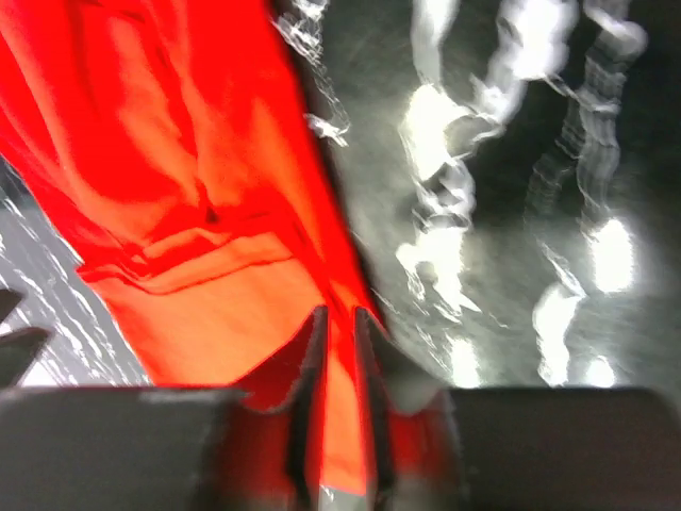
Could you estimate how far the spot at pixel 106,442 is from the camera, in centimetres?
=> 3.1
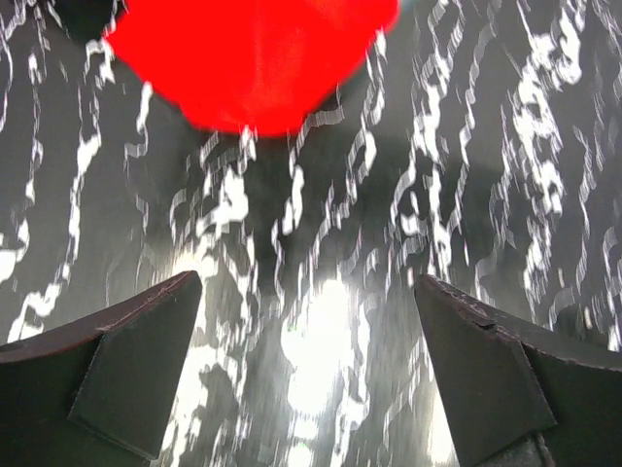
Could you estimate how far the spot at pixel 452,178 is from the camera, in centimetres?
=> 35.4
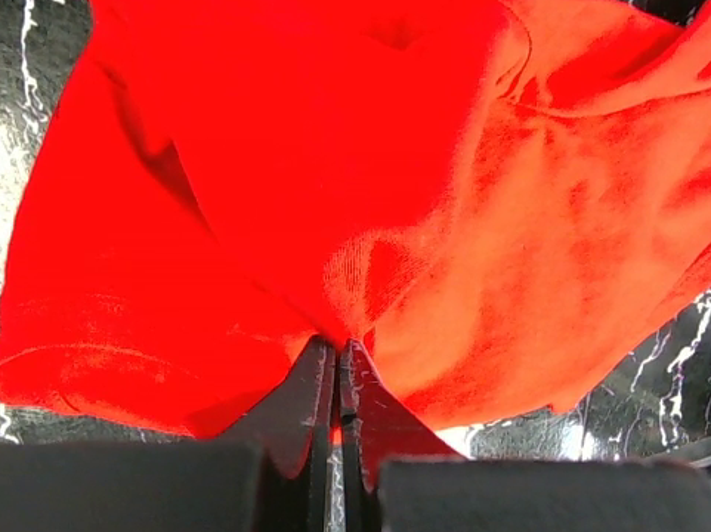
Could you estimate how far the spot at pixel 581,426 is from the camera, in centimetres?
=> 36.0
